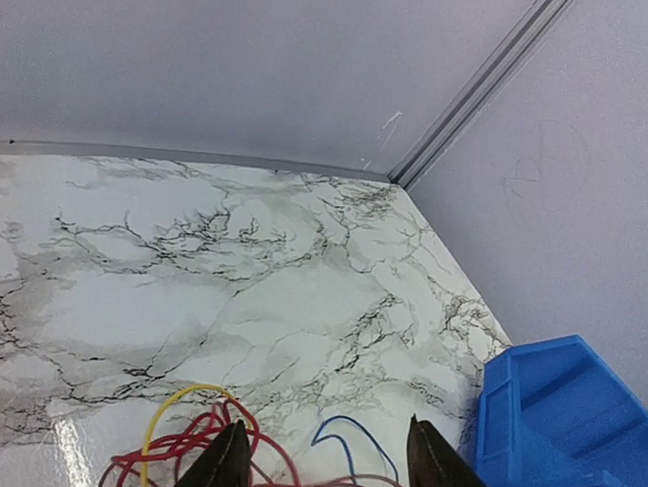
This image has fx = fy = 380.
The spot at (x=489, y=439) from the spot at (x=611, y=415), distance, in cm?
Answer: About 18.3 cm apart.
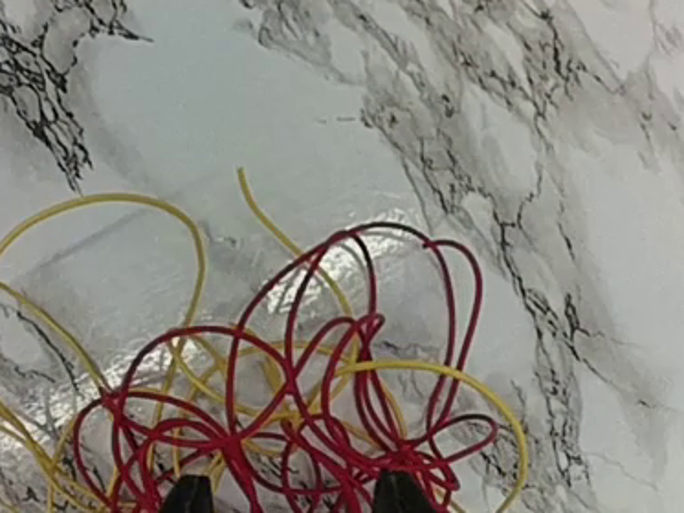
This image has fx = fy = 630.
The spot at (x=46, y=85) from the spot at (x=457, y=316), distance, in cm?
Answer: About 16.3 cm apart.
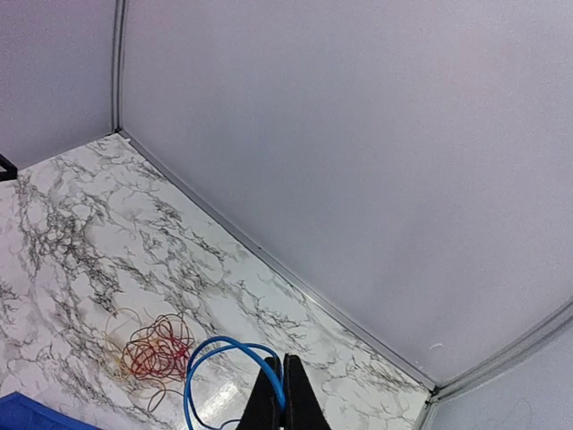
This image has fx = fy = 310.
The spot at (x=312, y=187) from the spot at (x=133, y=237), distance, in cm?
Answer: About 39.3 cm apart.
